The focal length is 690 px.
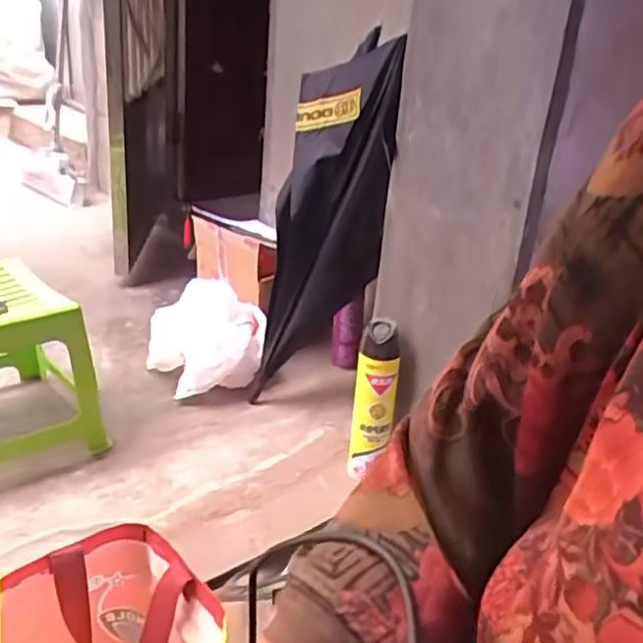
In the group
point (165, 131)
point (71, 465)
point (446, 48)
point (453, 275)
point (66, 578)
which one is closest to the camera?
point (66, 578)

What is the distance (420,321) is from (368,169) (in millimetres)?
284

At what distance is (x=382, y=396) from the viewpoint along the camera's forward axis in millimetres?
1073

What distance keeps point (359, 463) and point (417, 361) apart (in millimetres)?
206

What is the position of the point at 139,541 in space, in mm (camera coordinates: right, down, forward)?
(-160, 192, 603)

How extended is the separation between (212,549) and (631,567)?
2.775ft

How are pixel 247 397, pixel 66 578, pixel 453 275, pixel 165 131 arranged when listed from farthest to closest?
1. pixel 165 131
2. pixel 247 397
3. pixel 453 275
4. pixel 66 578

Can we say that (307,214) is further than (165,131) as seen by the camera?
No

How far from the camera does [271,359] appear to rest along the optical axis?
1.307 meters

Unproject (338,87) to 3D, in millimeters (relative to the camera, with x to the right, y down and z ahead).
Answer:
(27, -361, 1064)

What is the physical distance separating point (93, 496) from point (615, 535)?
100.0cm

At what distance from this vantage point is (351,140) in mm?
1095

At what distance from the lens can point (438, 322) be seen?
1.023m

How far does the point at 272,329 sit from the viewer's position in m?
1.296

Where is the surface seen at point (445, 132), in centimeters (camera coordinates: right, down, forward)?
(16.8, -25.5, 92.9)

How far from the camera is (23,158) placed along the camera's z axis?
2200mm

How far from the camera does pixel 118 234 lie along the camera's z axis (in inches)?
68.76

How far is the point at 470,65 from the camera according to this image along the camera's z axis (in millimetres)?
885

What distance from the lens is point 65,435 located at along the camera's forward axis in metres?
1.128

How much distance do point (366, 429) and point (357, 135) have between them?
0.468 meters

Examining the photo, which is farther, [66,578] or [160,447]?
[160,447]

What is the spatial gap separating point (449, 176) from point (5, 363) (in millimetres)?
898

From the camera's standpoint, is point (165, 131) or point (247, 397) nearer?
point (247, 397)
